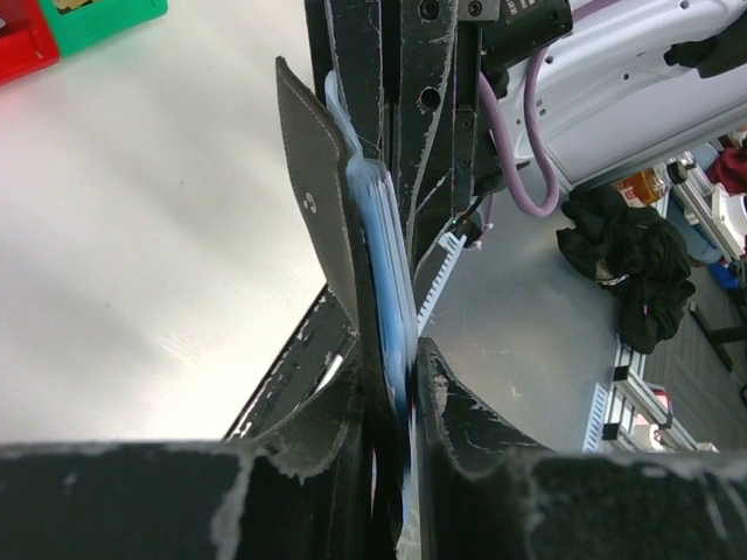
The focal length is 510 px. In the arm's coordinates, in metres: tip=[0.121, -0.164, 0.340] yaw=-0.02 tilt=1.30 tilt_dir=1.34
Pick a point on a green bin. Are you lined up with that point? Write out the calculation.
Green bin: at (85, 22)
Spot straight below the gripper: (144, 420)
Gap right in the image ≈ -0.104 m
Gap up in the image ≈ 0.315 m
Image right, in the arm's axes = (cos(yaw), sin(yaw)) = (cos(-0.02), sin(-0.02)) = (1.000, -0.020)
Image up, in the arm's axes = (-sin(yaw), cos(yaw)) = (0.020, 1.000)
Move = gap right * image right + gap up * image up = -0.104 * (1.000, -0.020) + 0.315 * (0.020, 1.000) = (-0.098, 0.317) m
Target = tip + move = (0.121, -0.164) + (-0.098, 0.317) = (0.023, 0.153) m
Length of the move = sqrt((-0.098)^2 + 0.317^2) = 0.332 m
Lined up (within 0.02 m)? 0.332 >= 0.02, so no
